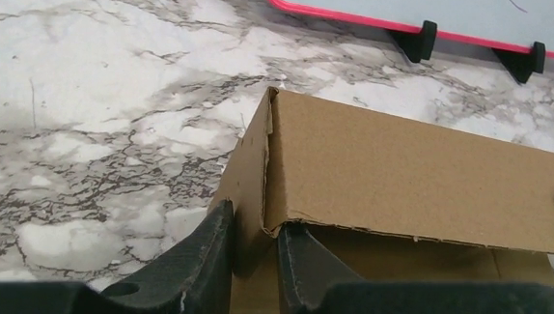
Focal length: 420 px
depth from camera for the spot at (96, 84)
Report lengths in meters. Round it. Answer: It's about 0.22 meters away.
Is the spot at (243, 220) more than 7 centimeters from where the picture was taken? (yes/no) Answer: Yes
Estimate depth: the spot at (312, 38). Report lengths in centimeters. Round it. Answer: Its depth is about 33 centimeters.
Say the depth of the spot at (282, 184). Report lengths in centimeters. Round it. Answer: About 12 centimeters.
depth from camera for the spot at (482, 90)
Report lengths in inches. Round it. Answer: 15 inches from the camera.
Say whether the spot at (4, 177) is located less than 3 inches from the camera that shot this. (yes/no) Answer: No
